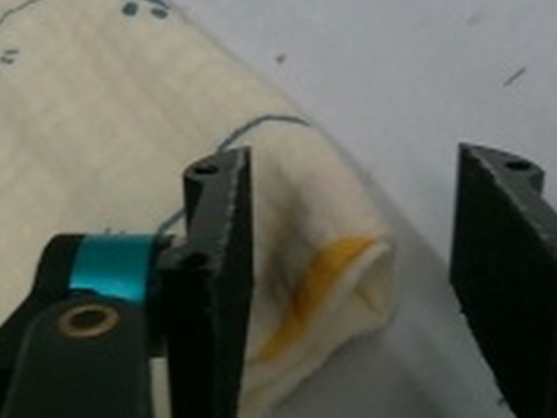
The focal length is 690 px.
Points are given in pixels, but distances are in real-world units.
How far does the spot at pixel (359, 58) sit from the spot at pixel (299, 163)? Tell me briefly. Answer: About 1.4 inches, straight-line.
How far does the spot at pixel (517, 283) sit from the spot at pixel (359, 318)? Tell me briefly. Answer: About 1.4 inches, straight-line.
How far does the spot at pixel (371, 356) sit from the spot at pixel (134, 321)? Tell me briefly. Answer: About 2.0 inches, straight-line.
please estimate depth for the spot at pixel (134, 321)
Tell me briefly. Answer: The spot at pixel (134, 321) sits about 2.6 inches away.
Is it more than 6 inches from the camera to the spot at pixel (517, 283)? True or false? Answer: false
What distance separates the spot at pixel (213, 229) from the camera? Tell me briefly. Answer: About 3.0 inches from the camera.
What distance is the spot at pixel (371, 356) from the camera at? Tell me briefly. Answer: I'd estimate 4.2 inches.
